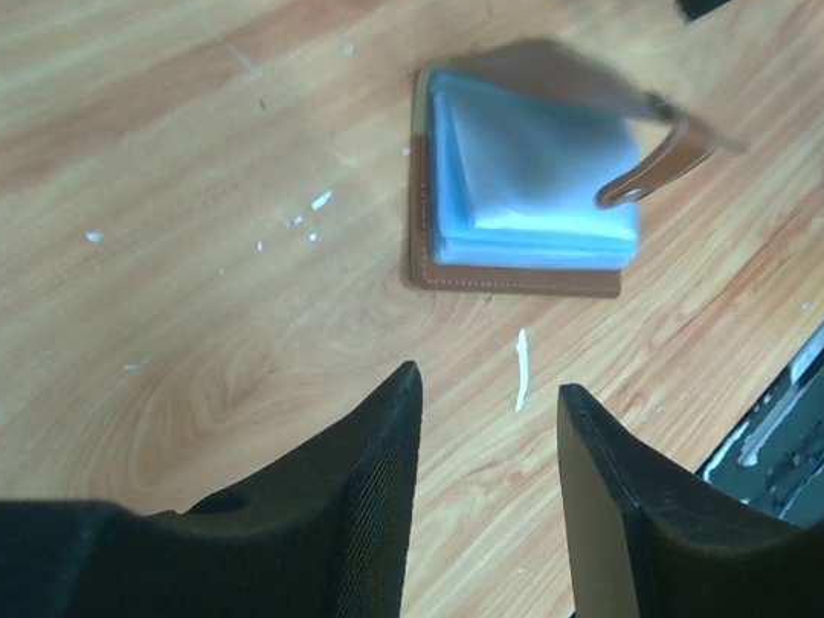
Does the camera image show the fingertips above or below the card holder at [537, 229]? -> below
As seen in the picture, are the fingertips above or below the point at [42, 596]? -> above
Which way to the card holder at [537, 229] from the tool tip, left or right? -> right
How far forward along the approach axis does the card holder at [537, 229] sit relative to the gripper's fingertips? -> 4.0 in
